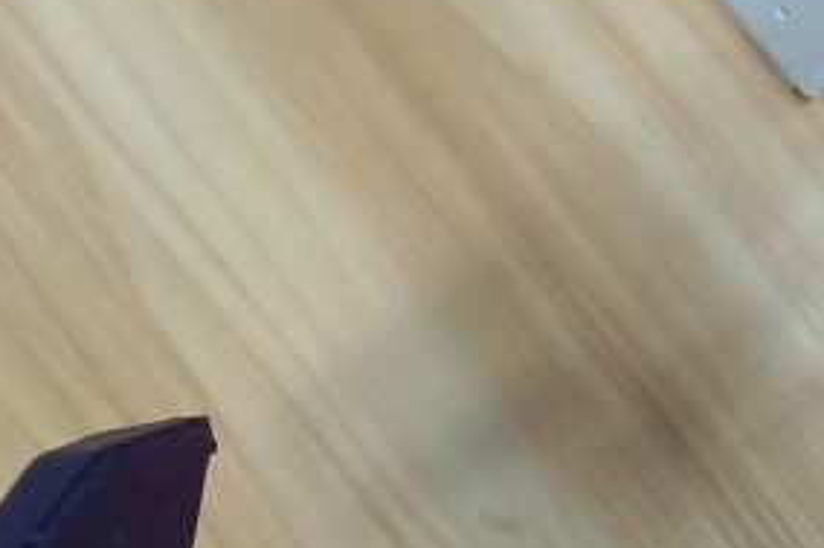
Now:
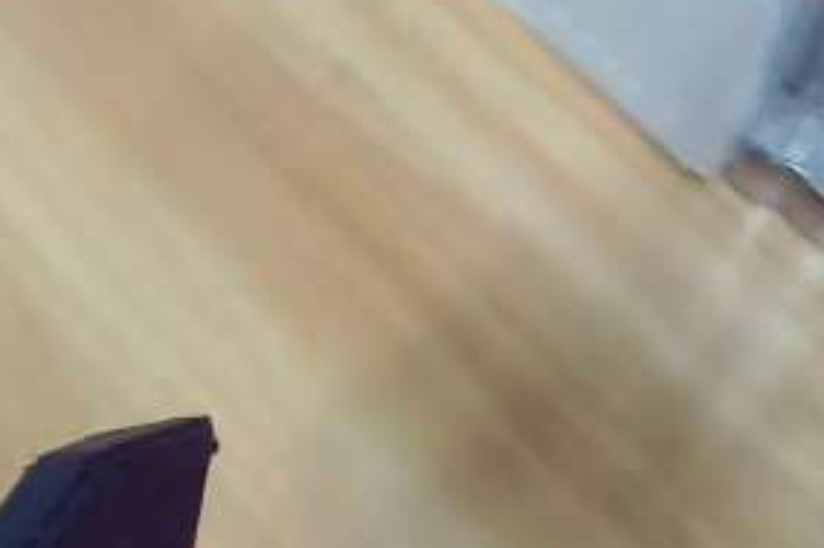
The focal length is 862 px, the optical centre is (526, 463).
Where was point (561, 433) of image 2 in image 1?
[624, 348]
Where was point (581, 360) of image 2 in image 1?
[655, 275]
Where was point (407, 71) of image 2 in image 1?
out of view
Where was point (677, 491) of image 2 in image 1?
[737, 424]
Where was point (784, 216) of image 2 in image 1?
out of view
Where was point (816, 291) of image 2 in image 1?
out of view
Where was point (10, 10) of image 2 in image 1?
out of view
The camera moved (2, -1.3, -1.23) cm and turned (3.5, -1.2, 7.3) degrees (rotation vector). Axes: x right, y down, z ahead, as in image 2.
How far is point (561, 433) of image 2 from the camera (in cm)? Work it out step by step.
Match in image 1: (624, 348)
Lens distortion: small
Without the rotation = (624, 348) rotated by (-3.5, 1.2, -7.3) degrees = (630, 388)
Disparity in x = 630 - 561 = 69 px
Pixels from centre = 630 - 526 = 104 px
Depth = (focal length * move right - pixels from centre * move ahead) / disparity = (862 * 2 - 104 * (-1.23)) / 69 = (1724 - (-127.92)) / 69 = 1851.92 / 69 = 26.8 cm
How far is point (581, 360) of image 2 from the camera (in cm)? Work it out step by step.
Match in image 1: (655, 275)
Lens distortion: small
Without the rotation = (655, 275) rotated by (-3.5, 1.2, -7.3) degrees = (650, 313)
Disparity in x = 650 - 581 = 69 px
Pixels from centre = 650 - 526 = 124 px
Depth = (focal length * move right - pixels from centre * move ahead) / disparity = (862 * 2 - 124 * (-1.23)) / 69 = (1724 - (-152.52)) / 69 = 1876.52 / 69 = 27.2 cm
